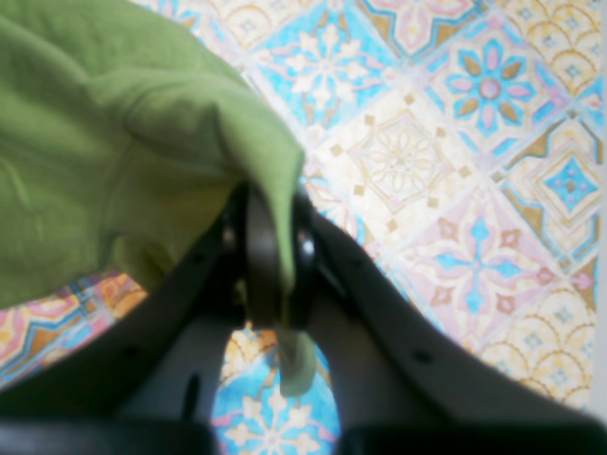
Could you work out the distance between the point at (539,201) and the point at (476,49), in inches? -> They're about 4.8 in apart.
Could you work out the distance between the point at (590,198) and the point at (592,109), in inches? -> They're about 2.7 in apart.
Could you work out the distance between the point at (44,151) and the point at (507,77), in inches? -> They're about 12.4 in apart.
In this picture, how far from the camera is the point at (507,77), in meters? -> 0.271 m or so.
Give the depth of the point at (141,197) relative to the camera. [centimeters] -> Somewhere near 17.2 cm.
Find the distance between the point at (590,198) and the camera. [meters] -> Maybe 0.265 m.
